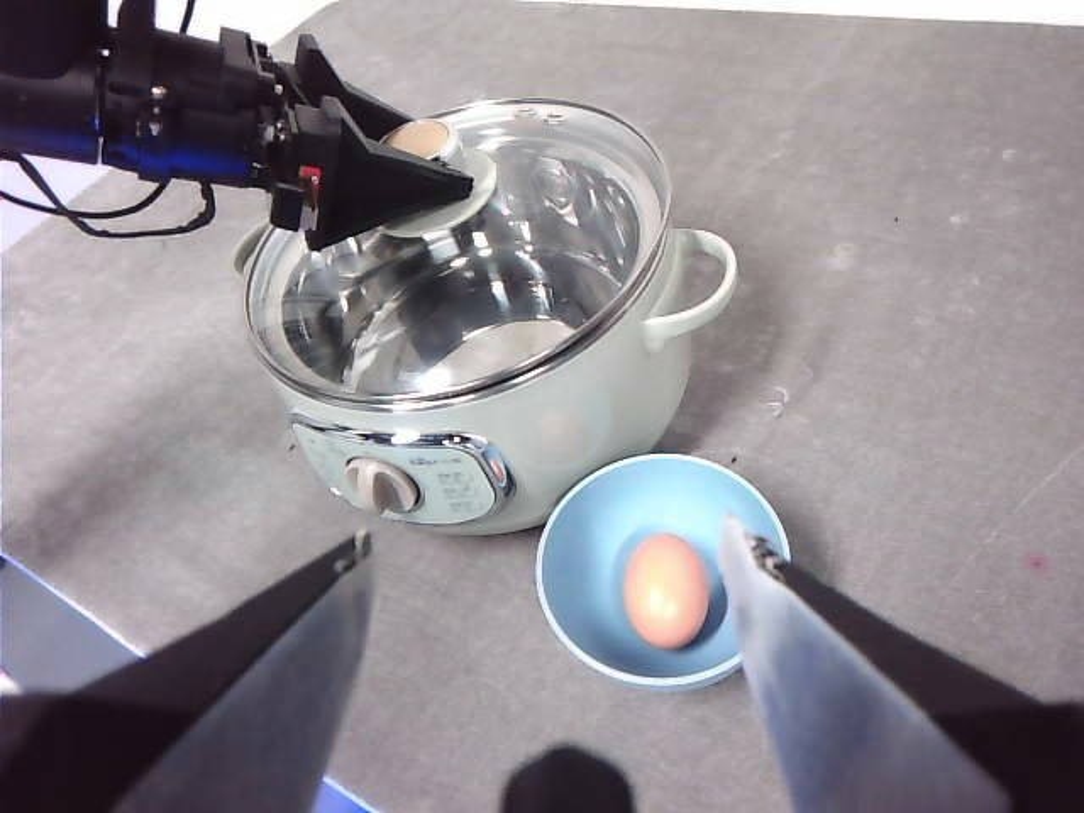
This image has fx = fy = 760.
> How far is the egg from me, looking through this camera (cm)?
~36.8 cm
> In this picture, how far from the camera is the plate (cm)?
~39.9 cm
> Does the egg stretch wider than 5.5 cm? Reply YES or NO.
NO
